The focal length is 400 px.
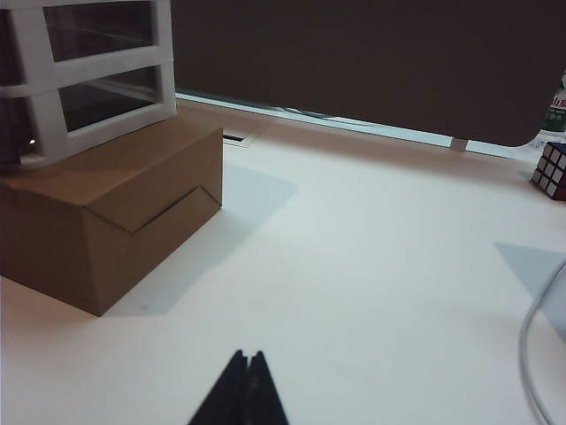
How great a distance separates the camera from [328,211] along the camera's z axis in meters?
0.437

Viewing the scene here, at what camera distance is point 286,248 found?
37.3cm

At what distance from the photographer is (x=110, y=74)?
30.2 centimetres

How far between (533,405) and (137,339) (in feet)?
0.855

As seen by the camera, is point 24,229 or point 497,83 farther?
point 497,83

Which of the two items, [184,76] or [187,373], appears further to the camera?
[184,76]

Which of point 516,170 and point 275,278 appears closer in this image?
point 275,278

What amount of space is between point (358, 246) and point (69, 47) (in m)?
0.284

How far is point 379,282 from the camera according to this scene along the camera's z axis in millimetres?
345

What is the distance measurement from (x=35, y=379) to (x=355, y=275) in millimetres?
240

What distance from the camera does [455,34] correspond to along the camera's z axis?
544 mm

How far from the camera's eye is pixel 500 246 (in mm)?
411

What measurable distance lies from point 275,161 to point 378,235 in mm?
190

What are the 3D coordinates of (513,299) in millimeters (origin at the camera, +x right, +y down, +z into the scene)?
(191, 75, 343)

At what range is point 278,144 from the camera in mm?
585

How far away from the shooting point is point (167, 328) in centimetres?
28.0

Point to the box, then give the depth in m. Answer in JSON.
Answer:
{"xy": [107, 213], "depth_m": 0.260}

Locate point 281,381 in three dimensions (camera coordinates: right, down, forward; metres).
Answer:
(-0.004, 0.107, 0.254)
